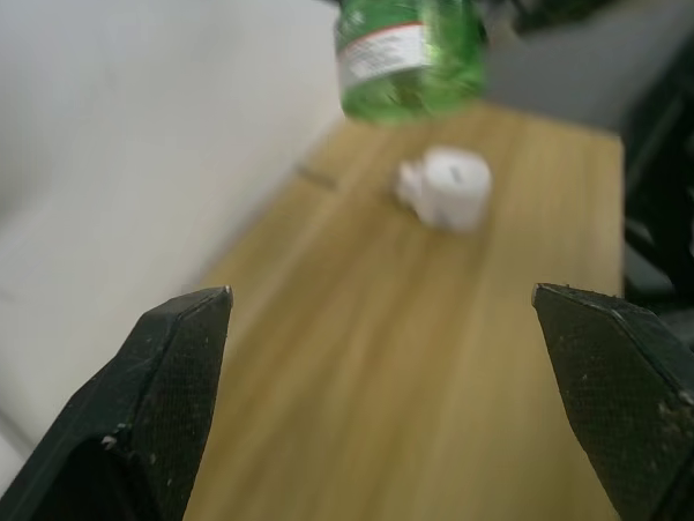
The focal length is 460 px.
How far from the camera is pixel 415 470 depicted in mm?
250

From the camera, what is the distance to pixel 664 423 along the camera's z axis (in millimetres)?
62

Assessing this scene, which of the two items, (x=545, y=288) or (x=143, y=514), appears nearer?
(x=143, y=514)

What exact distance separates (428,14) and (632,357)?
0.111 m

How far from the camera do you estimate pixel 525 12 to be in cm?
14.7

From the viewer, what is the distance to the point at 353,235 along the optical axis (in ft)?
1.271

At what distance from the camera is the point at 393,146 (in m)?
0.486

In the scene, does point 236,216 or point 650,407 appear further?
point 236,216

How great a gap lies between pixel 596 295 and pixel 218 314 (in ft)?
0.247

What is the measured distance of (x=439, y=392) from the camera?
0.935 feet

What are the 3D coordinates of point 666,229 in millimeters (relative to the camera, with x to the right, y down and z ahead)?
(618, -60, 876)

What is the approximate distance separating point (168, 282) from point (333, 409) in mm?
134

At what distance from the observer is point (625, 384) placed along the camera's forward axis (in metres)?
0.070

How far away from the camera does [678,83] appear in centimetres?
78.7

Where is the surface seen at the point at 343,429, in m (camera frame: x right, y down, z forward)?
(-0.002, 0.098, 0.266)

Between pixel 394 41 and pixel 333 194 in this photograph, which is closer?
pixel 394 41

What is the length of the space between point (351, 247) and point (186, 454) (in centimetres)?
30.8

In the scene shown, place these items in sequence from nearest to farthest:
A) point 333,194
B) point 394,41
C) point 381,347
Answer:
point 394,41, point 381,347, point 333,194

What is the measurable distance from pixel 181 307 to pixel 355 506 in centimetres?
19.8

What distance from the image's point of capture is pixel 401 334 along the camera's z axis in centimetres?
31.6

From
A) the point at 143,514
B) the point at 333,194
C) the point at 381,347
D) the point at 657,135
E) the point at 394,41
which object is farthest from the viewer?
the point at 657,135

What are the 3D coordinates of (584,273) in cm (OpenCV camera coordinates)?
(19.3, 1.0, 37.0)

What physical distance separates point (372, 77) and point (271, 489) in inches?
8.31
